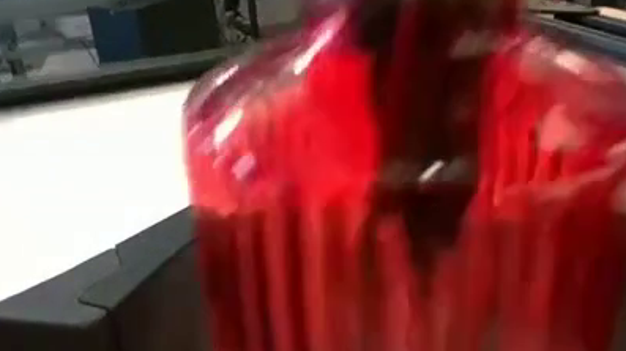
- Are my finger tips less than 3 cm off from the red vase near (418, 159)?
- no
